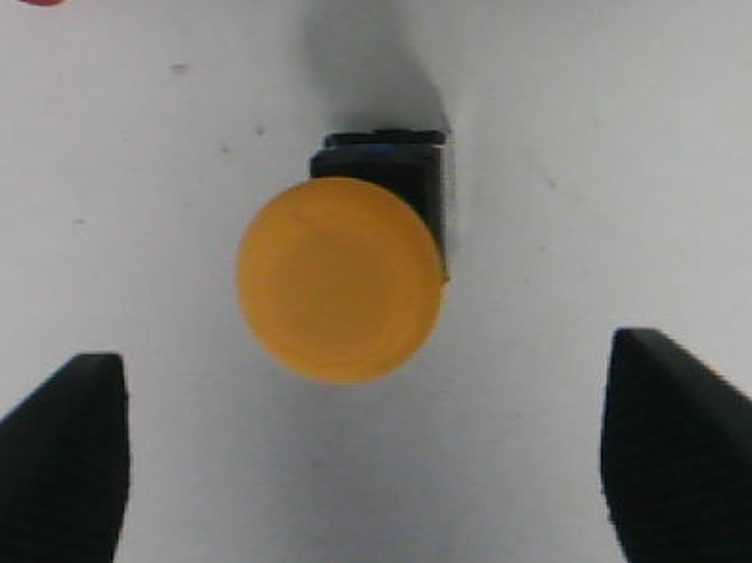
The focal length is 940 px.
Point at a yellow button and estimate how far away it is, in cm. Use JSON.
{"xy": [341, 276], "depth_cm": 16.5}
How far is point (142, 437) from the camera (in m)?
0.265
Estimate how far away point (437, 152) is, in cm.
21.2
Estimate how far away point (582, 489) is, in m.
0.244
